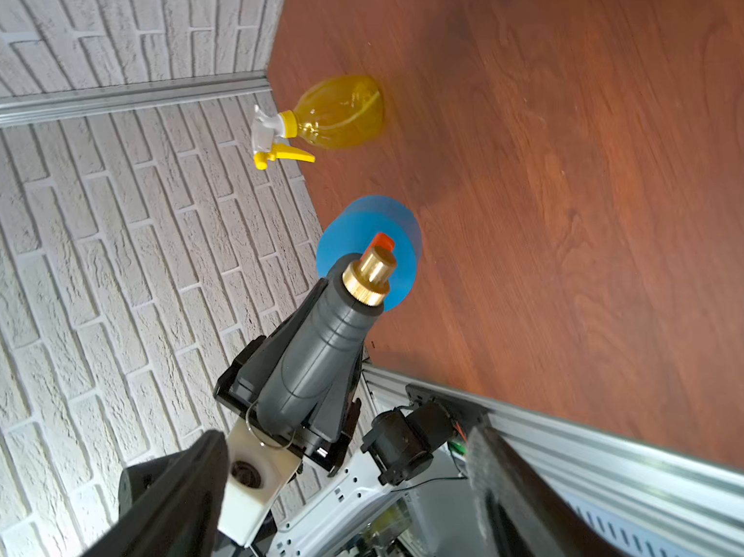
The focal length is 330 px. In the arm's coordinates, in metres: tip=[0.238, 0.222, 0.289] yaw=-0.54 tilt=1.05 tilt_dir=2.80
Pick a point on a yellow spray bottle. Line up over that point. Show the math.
Yellow spray bottle: at (336, 117)
Going straight down, the gripper lands at: (732, 208)
Error right in the image ≈ -0.375 m
Error up in the image ≈ -0.017 m, ignoring height (the point only appears above the landing spot because of the viewpoint)
Image right, in the arm's axes = (cos(yaw), sin(yaw)) = (cos(-0.54), sin(-0.54)) = (0.858, -0.514)
Image up, in the arm's axes = (-sin(yaw), cos(yaw)) = (0.514, 0.858)
Move = error right × image right + error up × image up = -0.375 × (0.858, -0.514) + (-0.017) × (0.514, 0.858) = (-0.330, 0.178) m
Goal = tip + move = (0.238, 0.222) + (-0.330, 0.178) = (-0.092, 0.400) m
Distance to move = √((-0.330)² + 0.178²) = 0.375 m
Lined up before moving (within 0.02 m)? 0.375 ≥ 0.02, so no
